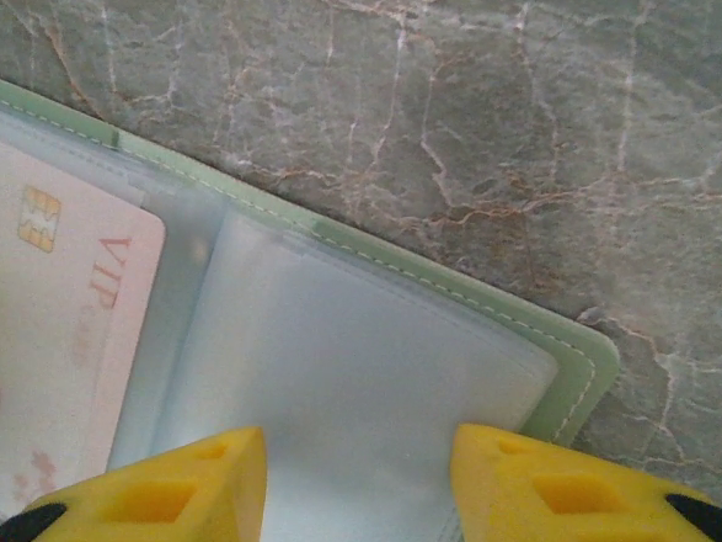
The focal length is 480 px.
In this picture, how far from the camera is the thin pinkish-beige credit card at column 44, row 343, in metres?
0.103m
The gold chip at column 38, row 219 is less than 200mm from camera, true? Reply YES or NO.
YES
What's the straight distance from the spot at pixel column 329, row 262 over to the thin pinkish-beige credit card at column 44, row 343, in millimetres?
67mm
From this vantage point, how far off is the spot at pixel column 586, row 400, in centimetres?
8.8cm
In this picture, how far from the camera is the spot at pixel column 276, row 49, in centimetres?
8.4cm
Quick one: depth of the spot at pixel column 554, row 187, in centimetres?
8.0cm
